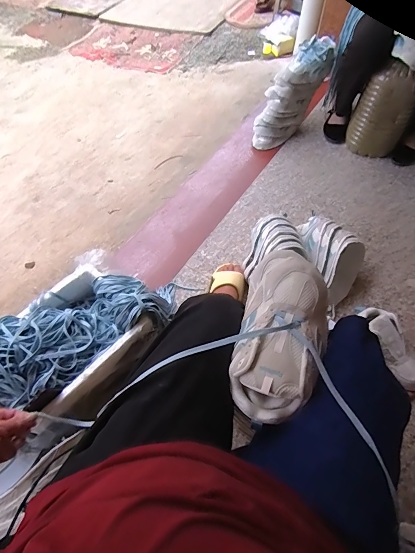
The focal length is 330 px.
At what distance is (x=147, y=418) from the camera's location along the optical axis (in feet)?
1.325

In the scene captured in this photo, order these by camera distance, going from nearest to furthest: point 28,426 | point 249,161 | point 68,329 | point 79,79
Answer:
point 28,426 → point 68,329 → point 249,161 → point 79,79

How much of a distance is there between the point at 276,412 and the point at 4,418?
0.401 m

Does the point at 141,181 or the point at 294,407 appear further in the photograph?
the point at 141,181

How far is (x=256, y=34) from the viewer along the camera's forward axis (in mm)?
1881

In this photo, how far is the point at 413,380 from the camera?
83.8cm

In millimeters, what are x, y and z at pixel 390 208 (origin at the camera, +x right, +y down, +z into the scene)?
(636, -238, 1144)

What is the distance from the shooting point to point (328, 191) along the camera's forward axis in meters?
1.188

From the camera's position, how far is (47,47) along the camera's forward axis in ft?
6.485

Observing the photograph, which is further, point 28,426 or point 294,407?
point 28,426

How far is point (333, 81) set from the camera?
49.30 inches

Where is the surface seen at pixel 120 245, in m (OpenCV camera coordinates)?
(-0.294, -0.106, 1.119)

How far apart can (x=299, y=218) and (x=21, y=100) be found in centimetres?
159.3

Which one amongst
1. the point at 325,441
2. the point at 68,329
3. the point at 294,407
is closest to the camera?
the point at 325,441

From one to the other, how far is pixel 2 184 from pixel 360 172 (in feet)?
4.802

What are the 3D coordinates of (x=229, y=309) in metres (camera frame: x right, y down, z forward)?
(0.034, 0.052, 0.513)

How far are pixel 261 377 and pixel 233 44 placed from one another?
2051mm

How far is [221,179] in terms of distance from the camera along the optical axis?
1.230 metres

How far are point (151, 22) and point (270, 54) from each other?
32.16 inches

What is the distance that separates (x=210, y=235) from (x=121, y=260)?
30.3 cm

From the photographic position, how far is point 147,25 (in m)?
2.054

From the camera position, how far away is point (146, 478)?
0.325 metres

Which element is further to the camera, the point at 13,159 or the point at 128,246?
the point at 13,159
